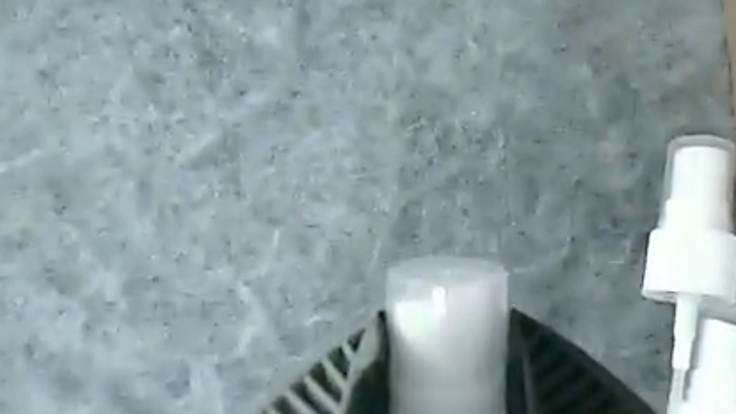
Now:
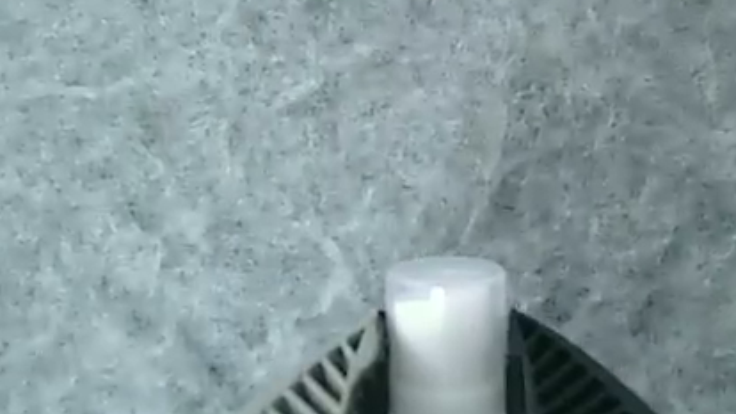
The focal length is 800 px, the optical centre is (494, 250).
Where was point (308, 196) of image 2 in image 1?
[219, 245]
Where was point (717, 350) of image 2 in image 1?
[623, 351]
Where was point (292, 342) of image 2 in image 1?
[213, 387]
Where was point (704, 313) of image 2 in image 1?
[606, 316]
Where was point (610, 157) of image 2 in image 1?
[504, 178]
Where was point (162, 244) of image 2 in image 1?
[82, 306]
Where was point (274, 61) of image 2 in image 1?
[175, 118]
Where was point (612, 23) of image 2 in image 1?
[493, 51]
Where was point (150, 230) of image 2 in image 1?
[68, 293]
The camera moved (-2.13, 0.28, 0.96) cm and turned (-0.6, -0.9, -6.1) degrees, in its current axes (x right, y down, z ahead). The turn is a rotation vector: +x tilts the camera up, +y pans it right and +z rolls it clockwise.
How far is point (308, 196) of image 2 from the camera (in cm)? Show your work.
Match in image 1: (219, 245)
Lens distortion: small
With the camera's turn undone = (219, 245) rotated by (0.6, 0.9, 6.1) degrees = (235, 208)
Disparity in x = 235 − 308 = -73 px
Pixels from centre = 235 − 494 = -259 px
Depth = (focal length × move right − pixels from centre × move ahead) ÷ disparity = (800 × (-2.13) − (-259) × 0.96) ÷ (-73) = (-1704 − (-248.64)) ÷ (-73) = -1455.36 ÷ (-73) = 19.9 cm
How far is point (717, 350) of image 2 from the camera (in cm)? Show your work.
Match in image 1: (623, 351)
Lens distortion: small
With the camera's turn undone = (623, 351) rotated by (0.6, 0.9, 6.1) degrees = (625, 357)
Disparity in x = 625 − 717 = -92 px
Pixels from centre = 625 − 494 = 131 px
Depth = (focal length × move right − pixels from centre × move ahead) ÷ disparity = (800 × (-2.13) − 131 × 0.96) ÷ (-92) = (-1704 − 125.76) ÷ (-92) = -1829.76 ÷ (-92) = 19.9 cm
